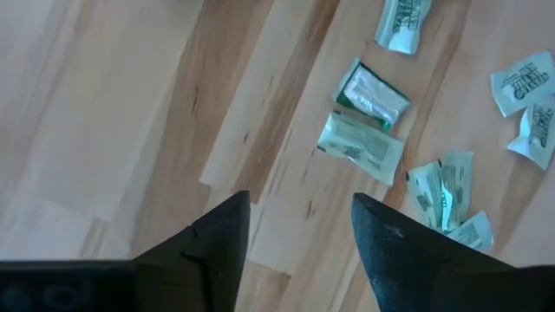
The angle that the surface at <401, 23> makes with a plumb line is 87 degrees.
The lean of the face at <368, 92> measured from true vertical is 85 degrees.
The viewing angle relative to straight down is 6 degrees.
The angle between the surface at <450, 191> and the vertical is 86 degrees.
